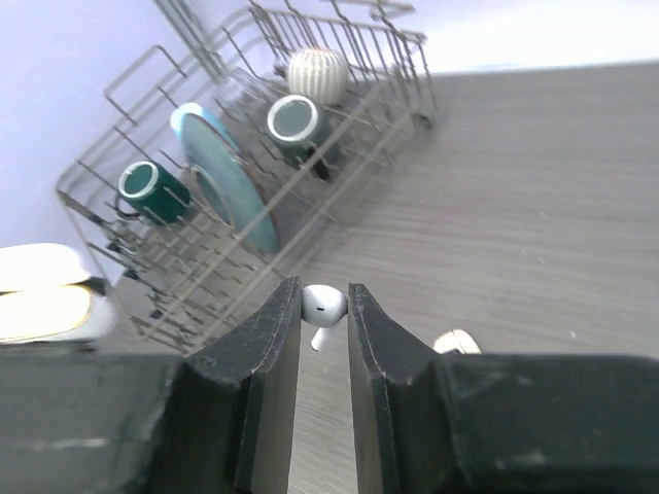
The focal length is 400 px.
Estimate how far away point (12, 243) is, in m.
0.65
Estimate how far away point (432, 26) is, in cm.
66.0
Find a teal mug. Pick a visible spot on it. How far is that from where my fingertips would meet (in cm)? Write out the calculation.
Where the fingertips would meet: at (323, 295), depth ≈ 14.9 cm
Teal mug: at (154, 192), depth ≈ 64.2 cm
Ahead = object depth − fingertip depth = 64.2 − 14.9 = 49.3 cm
Right of the fingertips ≈ -27.9 cm
Down from the fingertips ≈ -10.4 cm
Straight-line distance = √(ahead² + right² + down²) = √(49.3² + (-27.9)² + (-10.4)²) = 57.6 cm
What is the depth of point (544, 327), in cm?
43.0
